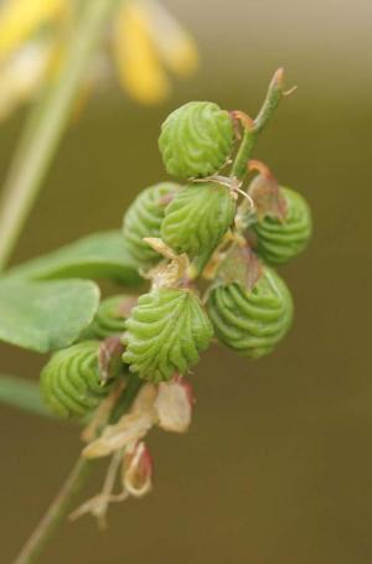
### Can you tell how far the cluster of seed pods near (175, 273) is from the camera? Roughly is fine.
6 centimeters.

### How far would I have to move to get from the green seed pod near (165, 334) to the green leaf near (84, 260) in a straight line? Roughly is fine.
2 centimeters.

